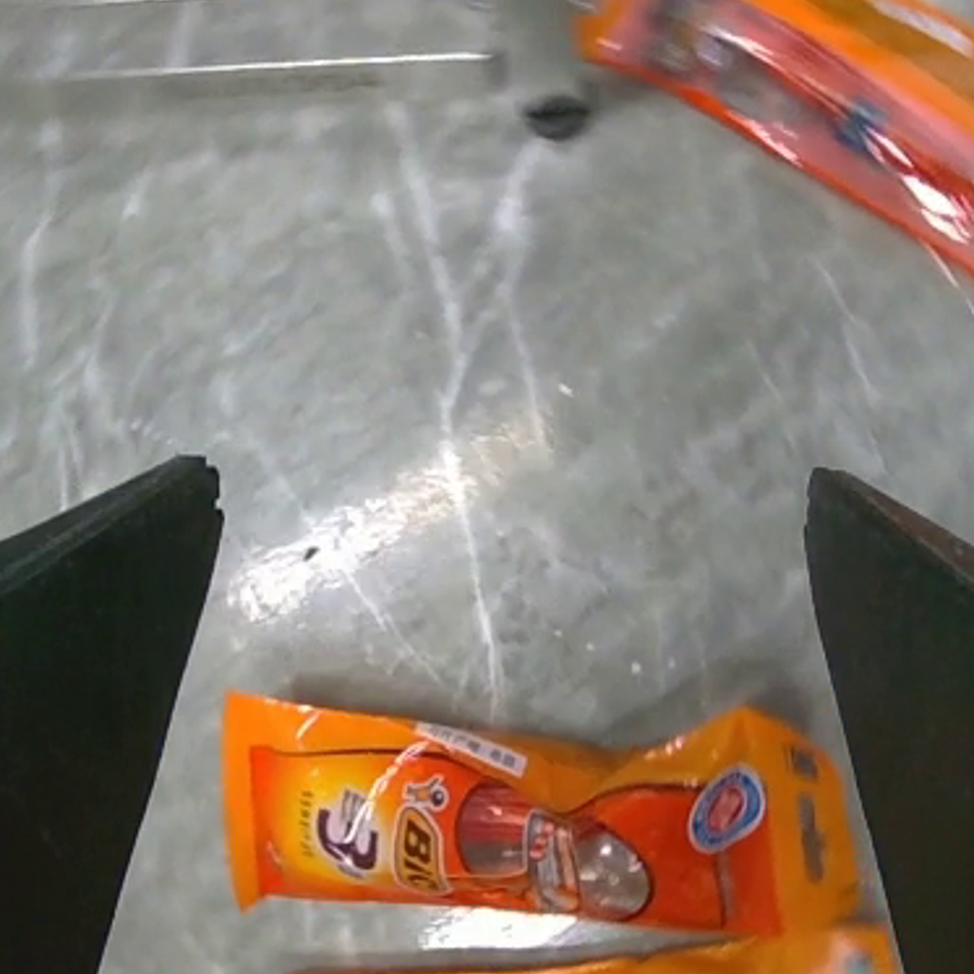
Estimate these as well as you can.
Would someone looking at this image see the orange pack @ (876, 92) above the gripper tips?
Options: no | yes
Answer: yes
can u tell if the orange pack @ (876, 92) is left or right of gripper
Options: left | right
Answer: right
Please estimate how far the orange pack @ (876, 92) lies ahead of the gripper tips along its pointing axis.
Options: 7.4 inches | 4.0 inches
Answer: 7.4 inches
